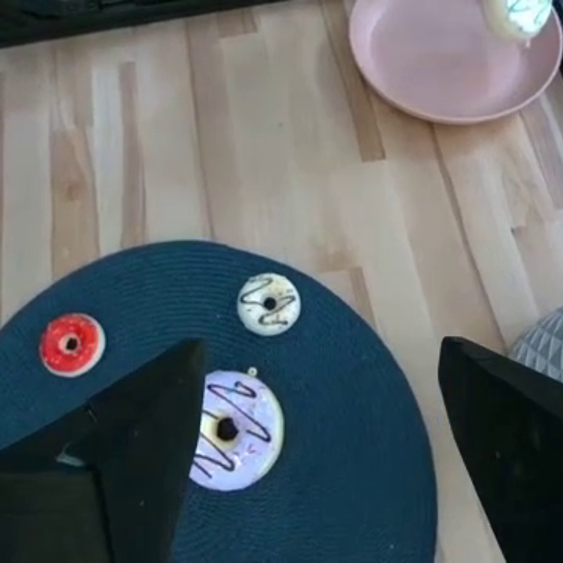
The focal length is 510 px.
Prompt: Given the white-frosted donut at 241,438 and the orange-red donut at 74,341, which one is farther from the end-effector's fingertips?
Response: the orange-red donut

Prompt: Which side of the frame must the white donut at 268,294 be shifted toward so it is in line with the gripper?
Response: right

Prompt: In the image, is the white-frosted donut at 241,438 up or down from the white donut at 268,294?
Response: down

